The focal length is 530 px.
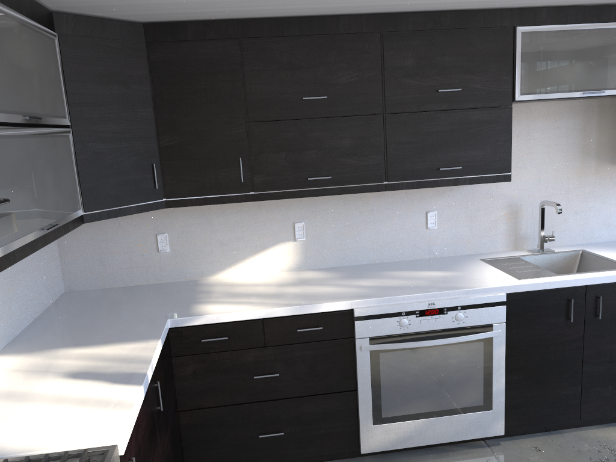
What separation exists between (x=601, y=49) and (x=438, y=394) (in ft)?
6.71

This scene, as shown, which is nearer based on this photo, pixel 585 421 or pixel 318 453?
pixel 318 453

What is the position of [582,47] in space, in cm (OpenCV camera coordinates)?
(147, -103, 287)

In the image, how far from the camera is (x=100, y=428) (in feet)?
5.25

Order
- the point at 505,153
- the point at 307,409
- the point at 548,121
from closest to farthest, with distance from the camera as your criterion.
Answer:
1. the point at 307,409
2. the point at 505,153
3. the point at 548,121

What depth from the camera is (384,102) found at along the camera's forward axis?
2.80 m

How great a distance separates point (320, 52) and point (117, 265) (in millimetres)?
1663

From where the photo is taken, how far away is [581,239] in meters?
3.46

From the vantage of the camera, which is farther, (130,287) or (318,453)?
(130,287)

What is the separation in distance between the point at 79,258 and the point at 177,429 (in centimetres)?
118

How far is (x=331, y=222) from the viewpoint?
127 inches

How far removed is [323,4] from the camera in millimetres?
2464

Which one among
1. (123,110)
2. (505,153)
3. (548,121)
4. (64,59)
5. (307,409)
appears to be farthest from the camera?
(548,121)

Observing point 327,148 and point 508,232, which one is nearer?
point 327,148

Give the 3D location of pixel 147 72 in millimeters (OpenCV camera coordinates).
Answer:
(-788, -817, 2612)

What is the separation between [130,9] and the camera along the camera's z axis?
7.62ft

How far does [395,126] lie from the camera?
283cm

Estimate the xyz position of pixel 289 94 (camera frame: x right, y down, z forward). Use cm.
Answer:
(-9, -74, 273)

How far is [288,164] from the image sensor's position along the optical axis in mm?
2797

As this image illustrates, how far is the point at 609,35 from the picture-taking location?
2875 mm

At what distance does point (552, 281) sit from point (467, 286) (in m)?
0.44

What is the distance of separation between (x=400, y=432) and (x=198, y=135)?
1.85 meters

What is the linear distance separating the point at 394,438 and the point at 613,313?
1337mm
